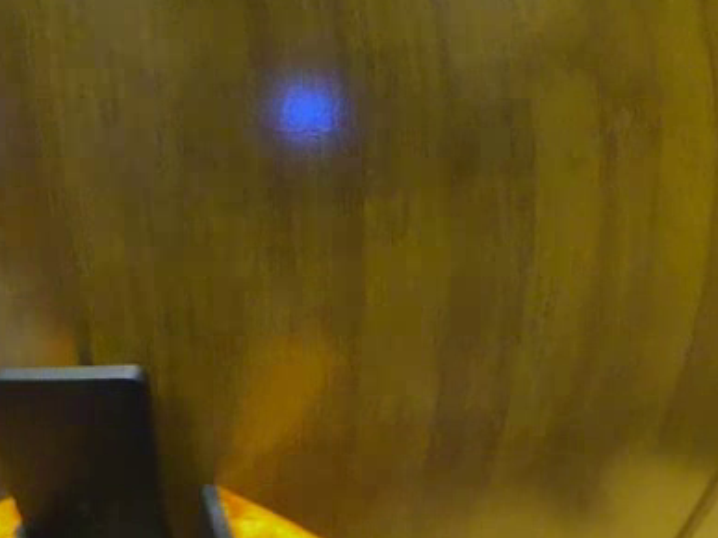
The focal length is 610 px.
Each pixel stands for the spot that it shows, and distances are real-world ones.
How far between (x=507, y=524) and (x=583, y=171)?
116 mm

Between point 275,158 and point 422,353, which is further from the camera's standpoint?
point 422,353

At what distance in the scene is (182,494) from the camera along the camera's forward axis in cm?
13.7

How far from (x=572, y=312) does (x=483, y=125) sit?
57 millimetres

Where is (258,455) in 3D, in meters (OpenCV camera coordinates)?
(-0.022, 0.051, 0.138)

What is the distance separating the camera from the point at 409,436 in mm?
145

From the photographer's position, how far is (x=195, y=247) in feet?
0.39

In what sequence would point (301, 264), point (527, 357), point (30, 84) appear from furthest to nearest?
point (527, 357) → point (301, 264) → point (30, 84)

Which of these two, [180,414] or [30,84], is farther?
[180,414]

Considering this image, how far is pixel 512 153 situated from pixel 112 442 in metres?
0.11

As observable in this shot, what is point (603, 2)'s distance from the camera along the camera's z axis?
0.391ft

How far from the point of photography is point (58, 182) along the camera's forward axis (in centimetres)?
10.6

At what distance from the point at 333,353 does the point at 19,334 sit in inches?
2.75

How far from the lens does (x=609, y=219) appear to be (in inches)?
5.43

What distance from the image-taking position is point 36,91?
0.10 metres

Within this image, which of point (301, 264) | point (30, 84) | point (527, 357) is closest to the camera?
point (30, 84)

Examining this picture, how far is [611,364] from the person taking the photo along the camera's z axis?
153mm

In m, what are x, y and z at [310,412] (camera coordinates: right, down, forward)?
(-0.010, 0.038, 0.137)

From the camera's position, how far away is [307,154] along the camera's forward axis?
0.381ft

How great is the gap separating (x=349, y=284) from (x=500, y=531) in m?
0.11

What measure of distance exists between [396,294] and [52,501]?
0.295ft

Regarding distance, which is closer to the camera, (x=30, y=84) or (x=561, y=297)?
(x=30, y=84)

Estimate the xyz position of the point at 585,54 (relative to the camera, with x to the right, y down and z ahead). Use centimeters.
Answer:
(5.6, -5.2, 12.3)
